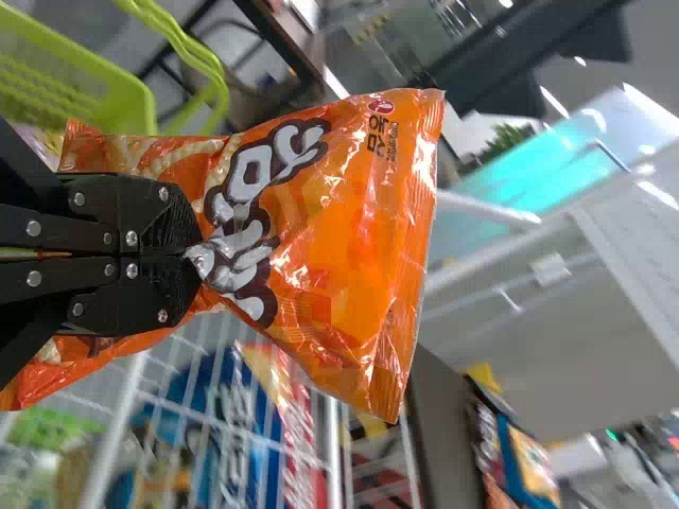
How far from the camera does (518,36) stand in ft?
5.302

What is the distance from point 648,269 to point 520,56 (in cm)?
152.2

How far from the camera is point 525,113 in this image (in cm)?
174.7

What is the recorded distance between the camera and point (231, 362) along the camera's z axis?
0.484m

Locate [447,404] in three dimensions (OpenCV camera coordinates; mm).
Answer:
(315, 468, 1275)

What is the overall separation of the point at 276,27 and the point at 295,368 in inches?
36.65

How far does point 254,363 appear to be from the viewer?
0.489m

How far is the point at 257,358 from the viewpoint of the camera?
0.493 m

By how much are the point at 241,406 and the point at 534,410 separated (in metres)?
1.648

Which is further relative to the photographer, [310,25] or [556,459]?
[556,459]

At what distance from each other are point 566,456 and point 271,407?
2199mm

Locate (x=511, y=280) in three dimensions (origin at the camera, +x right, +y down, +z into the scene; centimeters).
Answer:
(71.2, 12.1, 177.3)

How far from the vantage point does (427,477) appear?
3.233 ft

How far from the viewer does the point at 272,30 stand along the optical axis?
1081mm

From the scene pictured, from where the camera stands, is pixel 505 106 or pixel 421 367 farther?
pixel 505 106

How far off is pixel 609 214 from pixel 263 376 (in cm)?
41.6

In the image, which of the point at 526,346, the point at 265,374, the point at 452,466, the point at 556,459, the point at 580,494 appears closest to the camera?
the point at 265,374

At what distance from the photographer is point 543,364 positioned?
1.528 m

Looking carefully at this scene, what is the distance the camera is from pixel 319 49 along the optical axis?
1.318 meters

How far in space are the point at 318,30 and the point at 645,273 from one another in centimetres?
128.3

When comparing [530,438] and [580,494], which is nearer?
[530,438]

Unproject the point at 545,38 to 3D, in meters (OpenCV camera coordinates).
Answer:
(0.771, -0.819, 1.584)

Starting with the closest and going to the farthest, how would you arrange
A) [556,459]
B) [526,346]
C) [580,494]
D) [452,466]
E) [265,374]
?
1. [265,374]
2. [452,466]
3. [526,346]
4. [556,459]
5. [580,494]
